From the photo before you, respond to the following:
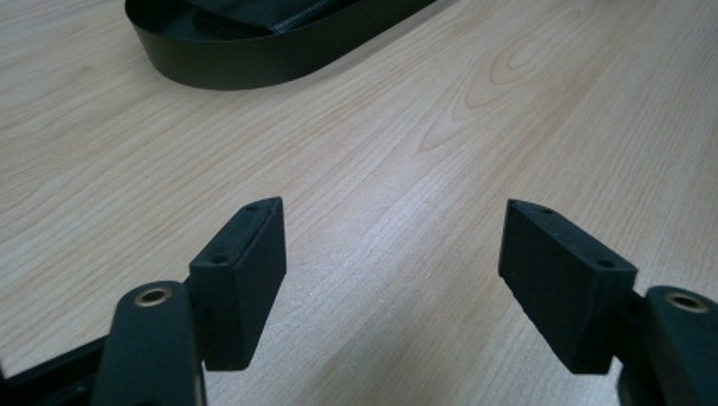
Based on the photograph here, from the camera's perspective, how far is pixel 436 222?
0.520 feet

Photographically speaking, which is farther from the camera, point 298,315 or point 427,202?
point 427,202

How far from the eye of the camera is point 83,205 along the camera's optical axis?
0.554 ft

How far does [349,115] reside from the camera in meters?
0.205

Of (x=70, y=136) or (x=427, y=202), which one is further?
(x=70, y=136)

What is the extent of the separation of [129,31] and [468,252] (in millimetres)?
294

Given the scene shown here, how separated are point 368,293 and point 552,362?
0.217 feet

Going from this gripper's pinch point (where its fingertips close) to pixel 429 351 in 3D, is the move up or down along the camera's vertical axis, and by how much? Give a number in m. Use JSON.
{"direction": "down", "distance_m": 0.043}

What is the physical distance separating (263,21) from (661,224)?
239 millimetres

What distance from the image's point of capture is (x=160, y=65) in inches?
8.97

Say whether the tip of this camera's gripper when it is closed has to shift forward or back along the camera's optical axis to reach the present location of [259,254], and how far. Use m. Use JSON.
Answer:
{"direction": "back", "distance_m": 0.035}

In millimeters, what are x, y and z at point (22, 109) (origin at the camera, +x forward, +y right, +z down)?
(217, -200, -56)

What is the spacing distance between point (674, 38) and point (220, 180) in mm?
309

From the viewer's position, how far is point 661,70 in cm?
22.6

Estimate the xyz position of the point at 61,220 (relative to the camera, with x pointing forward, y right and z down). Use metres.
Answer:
(0.163, -0.133, 0.008)

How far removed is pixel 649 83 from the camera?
217 mm

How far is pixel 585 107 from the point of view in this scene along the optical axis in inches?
8.09

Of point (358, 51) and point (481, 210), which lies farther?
point (358, 51)

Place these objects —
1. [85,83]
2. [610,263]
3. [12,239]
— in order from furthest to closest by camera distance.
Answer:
[85,83], [12,239], [610,263]

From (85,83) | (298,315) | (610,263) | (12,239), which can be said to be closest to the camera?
(610,263)

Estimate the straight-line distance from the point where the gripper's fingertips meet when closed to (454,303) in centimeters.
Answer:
4.4

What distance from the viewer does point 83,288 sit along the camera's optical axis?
14.2 cm

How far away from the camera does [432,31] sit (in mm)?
265

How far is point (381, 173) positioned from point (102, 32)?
255 millimetres

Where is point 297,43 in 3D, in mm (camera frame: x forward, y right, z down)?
(214, -36, -94)

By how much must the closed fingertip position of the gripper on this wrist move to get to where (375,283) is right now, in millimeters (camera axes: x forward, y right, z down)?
(27, -4, 23)

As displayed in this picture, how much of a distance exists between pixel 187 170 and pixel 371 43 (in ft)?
0.501
